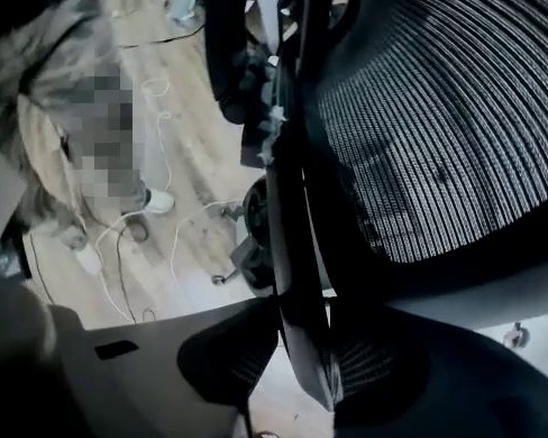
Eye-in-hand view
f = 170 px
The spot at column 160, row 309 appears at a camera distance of 73 centimetres.
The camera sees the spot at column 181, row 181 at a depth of 94 centimetres.
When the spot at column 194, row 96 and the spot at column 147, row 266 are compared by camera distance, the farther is the spot at column 194, row 96.
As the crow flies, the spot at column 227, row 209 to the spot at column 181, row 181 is 32 centimetres.
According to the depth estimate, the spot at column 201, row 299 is 86 centimetres from the camera.
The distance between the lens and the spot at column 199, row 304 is 84 centimetres.
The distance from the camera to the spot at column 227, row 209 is 107 centimetres.
